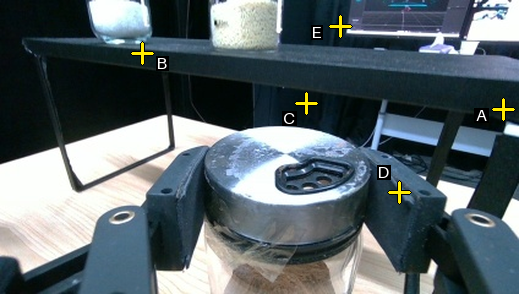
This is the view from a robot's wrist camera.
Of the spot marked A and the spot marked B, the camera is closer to the spot marked A.
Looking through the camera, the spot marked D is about 0.07m away.
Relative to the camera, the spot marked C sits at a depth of 2.20m.
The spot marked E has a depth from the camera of 1.94m.
